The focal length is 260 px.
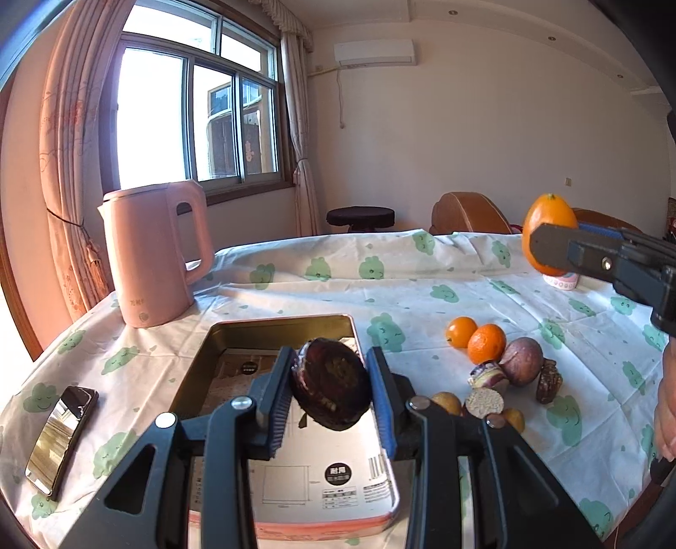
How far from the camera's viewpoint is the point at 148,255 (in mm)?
309

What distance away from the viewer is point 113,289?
0.711m

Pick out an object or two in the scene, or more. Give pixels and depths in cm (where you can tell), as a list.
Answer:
- open metal tin (279, 329): 26.4 cm
- dark brown wrinkled fruit (331, 384): 9.5 cm
- purple-brown fruit (521, 360): 17.8 cm
- phone (61, 434)
- pink kettle (152, 257): 31.5 cm

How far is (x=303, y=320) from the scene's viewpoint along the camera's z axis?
261 millimetres

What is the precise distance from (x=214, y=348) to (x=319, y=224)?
2.324 meters

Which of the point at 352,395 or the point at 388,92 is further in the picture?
the point at 388,92

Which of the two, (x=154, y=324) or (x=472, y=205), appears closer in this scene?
(x=154, y=324)

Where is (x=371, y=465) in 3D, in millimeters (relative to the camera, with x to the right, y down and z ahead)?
(28, 123, 148)

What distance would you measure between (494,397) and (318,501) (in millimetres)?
151

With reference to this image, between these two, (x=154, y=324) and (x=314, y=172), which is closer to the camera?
(x=154, y=324)

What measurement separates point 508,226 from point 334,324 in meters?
1.372

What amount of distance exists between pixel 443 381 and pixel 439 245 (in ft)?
1.010

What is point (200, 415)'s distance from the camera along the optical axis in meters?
0.191

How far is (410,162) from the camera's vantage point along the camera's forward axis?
2198 mm

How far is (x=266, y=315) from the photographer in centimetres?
35.4

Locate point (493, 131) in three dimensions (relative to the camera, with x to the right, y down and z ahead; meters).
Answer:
(1.579, -1.524, 1.787)

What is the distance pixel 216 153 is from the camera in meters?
1.450

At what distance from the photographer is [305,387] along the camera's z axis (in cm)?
9.3
